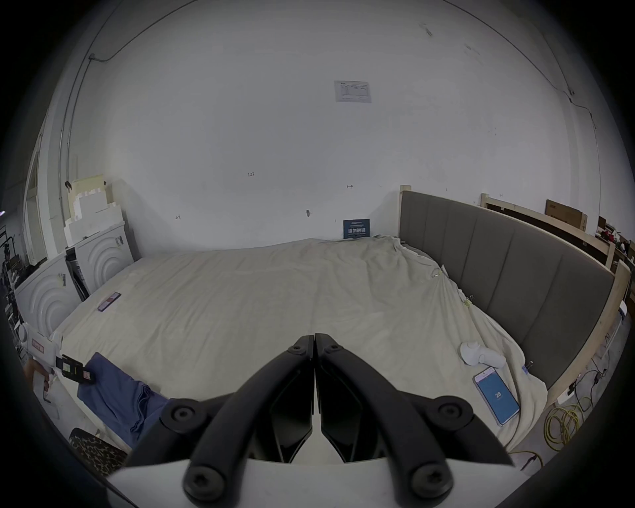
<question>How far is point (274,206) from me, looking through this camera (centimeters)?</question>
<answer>Around 115.7cm</answer>
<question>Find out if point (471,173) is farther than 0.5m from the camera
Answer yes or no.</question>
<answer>Yes</answer>
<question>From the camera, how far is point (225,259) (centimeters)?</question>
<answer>Around 100.5cm</answer>
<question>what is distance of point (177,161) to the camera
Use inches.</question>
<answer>Around 38.8in</answer>
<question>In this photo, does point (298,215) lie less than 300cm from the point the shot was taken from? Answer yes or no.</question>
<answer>Yes</answer>
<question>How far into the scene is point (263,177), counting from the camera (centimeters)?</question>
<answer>Around 108.4cm</answer>
